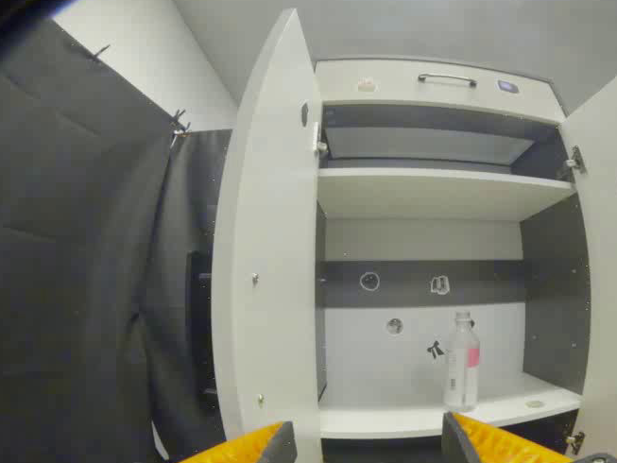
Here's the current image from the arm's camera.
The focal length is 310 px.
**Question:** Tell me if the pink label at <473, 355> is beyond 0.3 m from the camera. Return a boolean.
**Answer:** true

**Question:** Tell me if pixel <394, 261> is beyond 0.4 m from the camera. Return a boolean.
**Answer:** true

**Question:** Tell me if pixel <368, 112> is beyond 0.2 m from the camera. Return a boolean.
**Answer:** true

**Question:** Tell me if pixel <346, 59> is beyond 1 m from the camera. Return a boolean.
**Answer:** false

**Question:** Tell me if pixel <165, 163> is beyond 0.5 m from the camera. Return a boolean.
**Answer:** true

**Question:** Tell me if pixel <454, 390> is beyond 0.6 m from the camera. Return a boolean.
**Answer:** false

